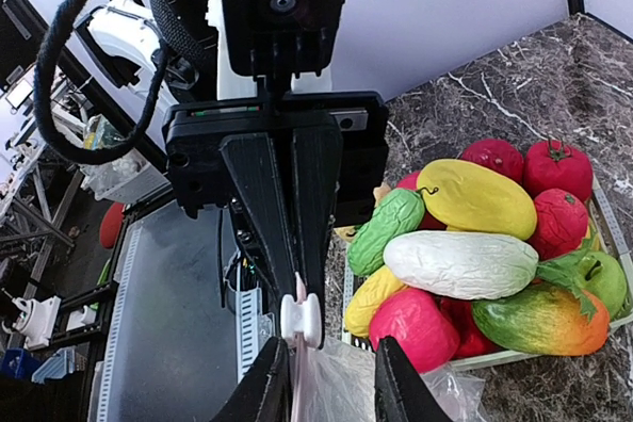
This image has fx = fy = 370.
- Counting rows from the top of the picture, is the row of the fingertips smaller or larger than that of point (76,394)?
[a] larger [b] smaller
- [b]
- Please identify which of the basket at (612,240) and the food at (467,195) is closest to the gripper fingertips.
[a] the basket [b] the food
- [b]
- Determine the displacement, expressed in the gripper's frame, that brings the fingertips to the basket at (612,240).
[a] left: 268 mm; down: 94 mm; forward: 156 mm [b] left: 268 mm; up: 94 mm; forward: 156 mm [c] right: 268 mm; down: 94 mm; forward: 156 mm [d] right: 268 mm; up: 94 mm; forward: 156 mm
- [c]
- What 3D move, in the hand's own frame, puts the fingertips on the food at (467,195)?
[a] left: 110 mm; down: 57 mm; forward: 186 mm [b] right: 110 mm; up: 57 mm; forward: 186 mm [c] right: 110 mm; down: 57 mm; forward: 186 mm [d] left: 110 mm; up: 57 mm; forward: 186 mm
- [c]
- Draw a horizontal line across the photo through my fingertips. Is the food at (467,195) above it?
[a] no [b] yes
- [b]
